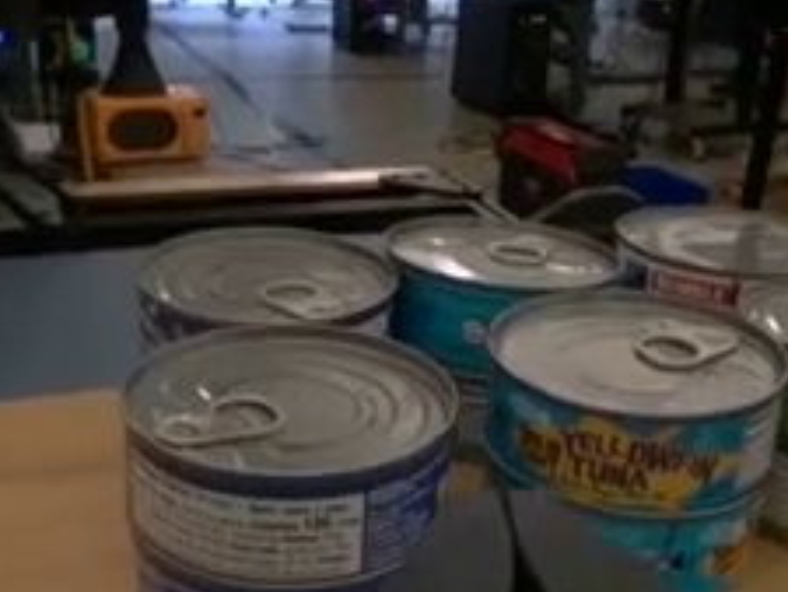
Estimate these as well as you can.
In the robot's view, is the tins near [572, 422] narrower than 5 in? Answer: yes
Assuming the camera doesn't move, which way should the tins near [572, 422] be pushed sideways so it sits in the horizontal centre of the image? Answer: left
